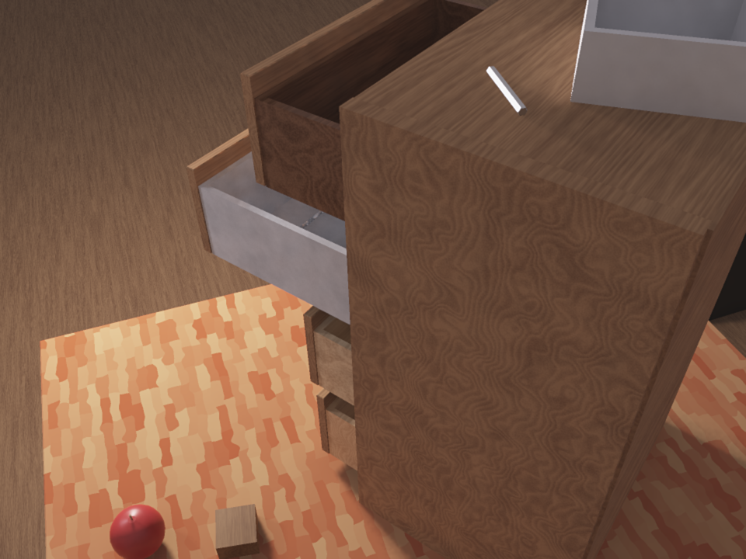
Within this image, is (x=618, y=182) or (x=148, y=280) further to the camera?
(x=148, y=280)

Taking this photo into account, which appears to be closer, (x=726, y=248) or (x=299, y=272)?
(x=726, y=248)

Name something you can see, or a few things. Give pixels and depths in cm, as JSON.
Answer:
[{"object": "block", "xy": [236, 532], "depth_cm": 90.9}]

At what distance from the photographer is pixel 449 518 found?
84.5 cm

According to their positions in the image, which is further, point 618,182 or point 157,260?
point 157,260

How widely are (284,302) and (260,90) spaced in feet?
2.040

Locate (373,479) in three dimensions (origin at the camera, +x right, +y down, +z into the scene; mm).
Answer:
(0, 250, 906)

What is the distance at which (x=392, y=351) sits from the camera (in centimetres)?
72.0

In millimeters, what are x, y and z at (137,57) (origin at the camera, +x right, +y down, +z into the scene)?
(-1260, -1185, 3866)

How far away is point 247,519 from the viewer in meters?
0.921

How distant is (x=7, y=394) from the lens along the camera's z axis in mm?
2183

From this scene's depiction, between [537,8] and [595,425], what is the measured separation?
403 mm

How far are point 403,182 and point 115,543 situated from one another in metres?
0.606

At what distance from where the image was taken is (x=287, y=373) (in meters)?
1.139

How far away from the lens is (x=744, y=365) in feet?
3.733

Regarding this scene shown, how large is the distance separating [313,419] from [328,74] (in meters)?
0.536

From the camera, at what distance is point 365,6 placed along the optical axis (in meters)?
0.772

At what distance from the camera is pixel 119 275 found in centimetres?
257.5
